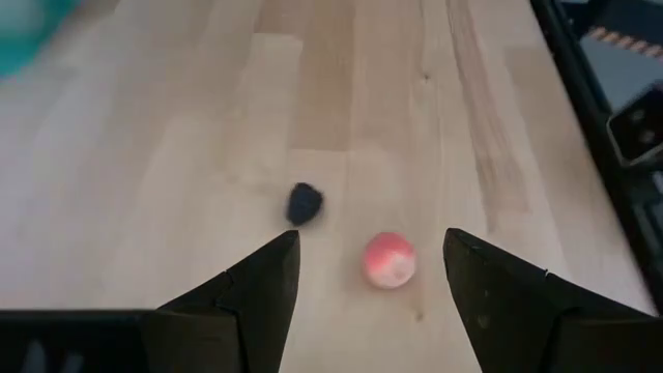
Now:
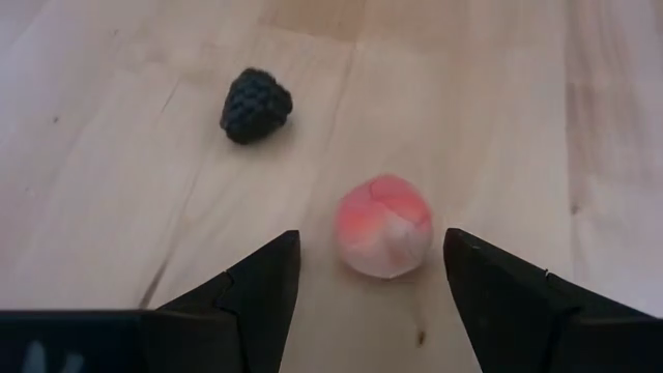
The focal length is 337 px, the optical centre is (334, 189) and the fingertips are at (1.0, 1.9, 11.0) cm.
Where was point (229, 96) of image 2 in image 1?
[290, 200]
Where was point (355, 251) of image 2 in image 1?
[376, 274]
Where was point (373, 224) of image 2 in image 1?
[383, 259]
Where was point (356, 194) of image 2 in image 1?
[371, 243]
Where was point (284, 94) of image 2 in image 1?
[318, 194]
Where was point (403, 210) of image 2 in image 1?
[398, 250]
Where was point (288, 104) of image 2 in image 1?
[320, 198]
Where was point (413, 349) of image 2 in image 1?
[413, 324]
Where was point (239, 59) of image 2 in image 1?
[282, 173]
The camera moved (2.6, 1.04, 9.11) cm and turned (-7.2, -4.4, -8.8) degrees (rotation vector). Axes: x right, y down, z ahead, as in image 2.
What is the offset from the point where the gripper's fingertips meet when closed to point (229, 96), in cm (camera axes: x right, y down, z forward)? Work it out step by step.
In image 1: (290, 200)
Lens distortion: small
Without the rotation = (290, 200) rotated by (7.2, 4.4, 8.8) degrees = (318, 153)
Shift in x = 318 - 229 = 89 px
Pixels from centre = 318 - 334 = -16 px
Depth = (focal length * move right - pixels from centre * move ahead) / shift = (337 * 2.6 - (-16) * 9.11) / 89 = (876.2 - (-145.76)) / 89 = 1021.96 / 89 = 11.5 cm
Right of the camera = (x - centre x) * depth / focal length = (229 - 334) * 11.5 / 337 = -3.6 cm
Down from the camera = (y - centre y) * depth / focal length = (96 - 189) * 11.5 / 337 = -3.2 cm
Offset = (right, down, depth) - fingertips = (-3.6, -3.2, 11.5) - (1.0, 1.9, 11.0) = (-4.6, -5.1, 0.5) cm
Between the fingers? no
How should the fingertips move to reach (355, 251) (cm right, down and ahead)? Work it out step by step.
In image 1: (376, 274)
Lens distortion: small
Without the rotation = (376, 274) rotated by (7.2, 4.4, 8.8) degrees = (391, 238)
Shift in x = 391 - 355 = 36 px
Pixels from centre = 391 - 334 = 57 px
Depth = (focal length * move right - pixels from centre * move ahead) / shift = (337 * 2.6 - 57 * 9.11) / 36 = (876.2 - 519.27) / 36 = 356.93 / 36 = 9.9 cm
Right of the camera = (x - centre x) * depth / focal length = (355 - 334) * 9.9 / 337 = 0.6 cm
Down from the camera = (y - centre y) * depth / focal length = (251 - 189) * 9.9 / 337 = 1.8 cm
Offset = (right, down, depth) - fingertips = (0.6, 1.8, 9.9) - (1.0, 1.9, 11.0) = (-0.4, -0.1, -1.1) cm
Between the fingers? yes
